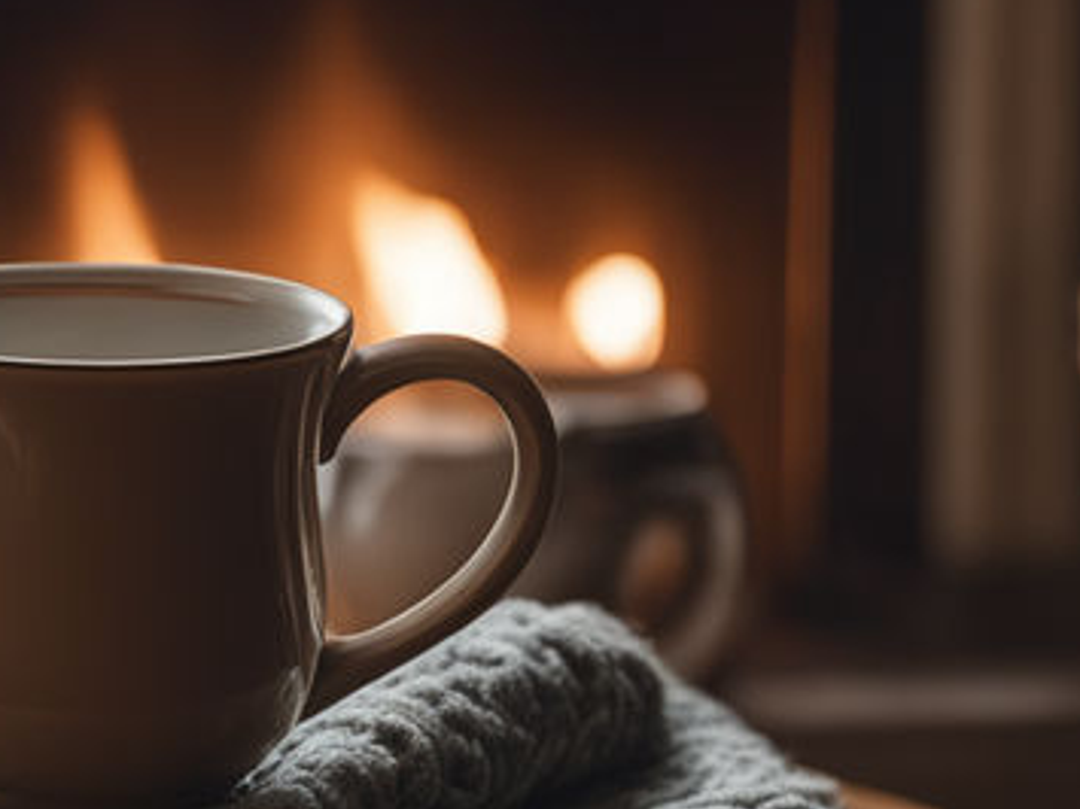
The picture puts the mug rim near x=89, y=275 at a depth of 29.3 in.
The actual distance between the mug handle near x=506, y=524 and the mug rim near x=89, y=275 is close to 3.6 in.
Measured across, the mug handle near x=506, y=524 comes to 1.7 in.
